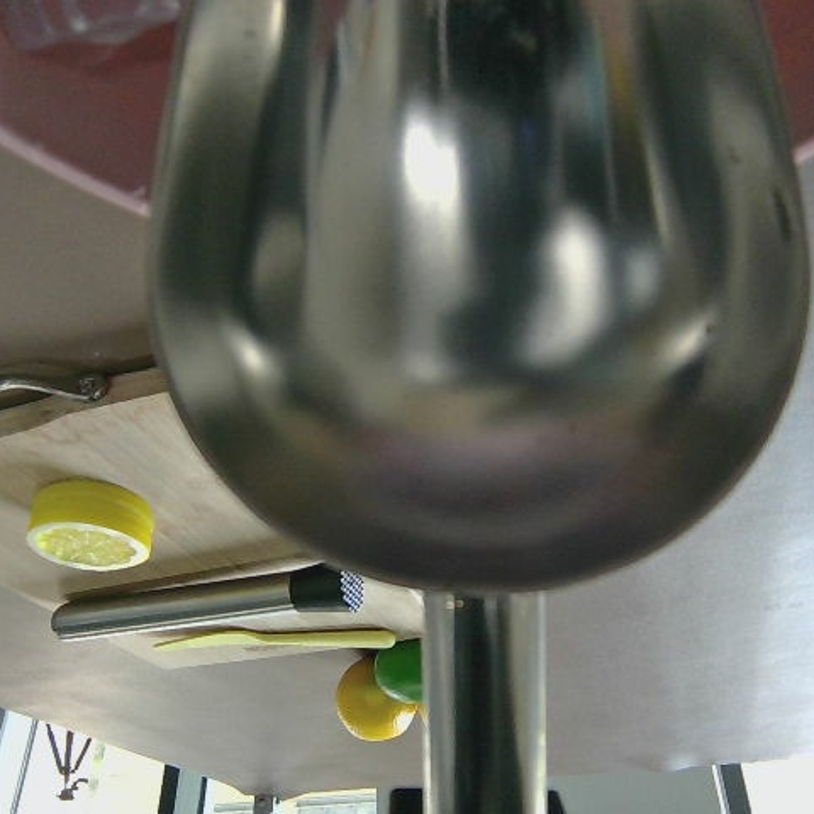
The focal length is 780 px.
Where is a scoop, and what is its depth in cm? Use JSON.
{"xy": [482, 255], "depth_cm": 8.4}
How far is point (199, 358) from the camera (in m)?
0.102
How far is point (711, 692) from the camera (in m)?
0.765
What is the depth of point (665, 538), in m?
0.109
